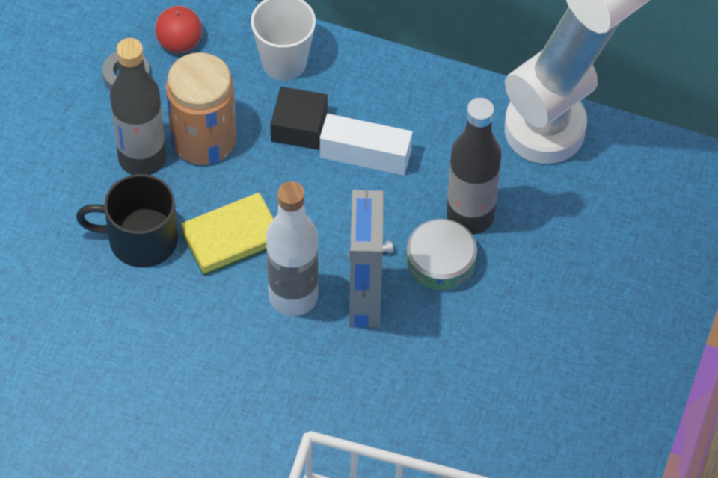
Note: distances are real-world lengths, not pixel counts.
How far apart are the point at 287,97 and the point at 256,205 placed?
155 millimetres

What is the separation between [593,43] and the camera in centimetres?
284.9

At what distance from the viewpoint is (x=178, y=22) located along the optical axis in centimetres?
313.5

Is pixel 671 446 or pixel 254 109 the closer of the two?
pixel 671 446

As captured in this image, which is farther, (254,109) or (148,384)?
(254,109)

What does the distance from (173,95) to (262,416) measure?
405 millimetres

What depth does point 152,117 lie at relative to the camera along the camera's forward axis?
9.782 feet

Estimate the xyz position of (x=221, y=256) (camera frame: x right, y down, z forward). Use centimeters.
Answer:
(-16.7, 2.1, 299.1)

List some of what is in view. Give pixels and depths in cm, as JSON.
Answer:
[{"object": "sponge", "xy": [228, 234], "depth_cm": 300.8}, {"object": "block", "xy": [366, 144], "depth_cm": 305.5}]

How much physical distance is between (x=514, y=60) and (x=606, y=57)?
0.510 feet

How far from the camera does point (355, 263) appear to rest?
284.3 centimetres

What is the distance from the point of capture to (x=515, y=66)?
371.2cm

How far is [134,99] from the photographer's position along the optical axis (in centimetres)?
294.7

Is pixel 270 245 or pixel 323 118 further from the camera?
pixel 323 118

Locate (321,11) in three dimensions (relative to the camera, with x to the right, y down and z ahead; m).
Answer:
(-0.056, -0.347, 3.769)

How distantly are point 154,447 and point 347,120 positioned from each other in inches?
19.21

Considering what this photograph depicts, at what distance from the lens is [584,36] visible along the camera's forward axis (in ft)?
9.309

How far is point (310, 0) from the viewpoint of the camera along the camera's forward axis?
3.756 metres
